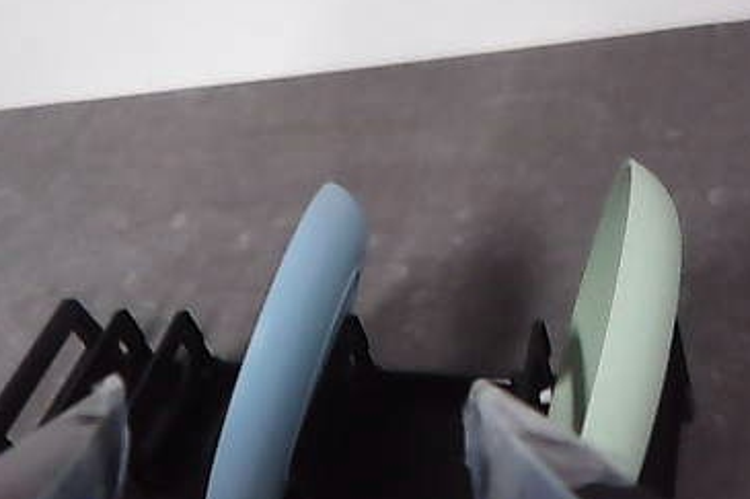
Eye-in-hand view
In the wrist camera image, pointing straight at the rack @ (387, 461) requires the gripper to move down.
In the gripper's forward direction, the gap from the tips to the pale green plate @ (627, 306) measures 18.4 cm.
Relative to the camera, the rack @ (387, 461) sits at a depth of 54.1 cm.
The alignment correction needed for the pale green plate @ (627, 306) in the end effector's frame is 11.8 cm right and 7.3 cm down.
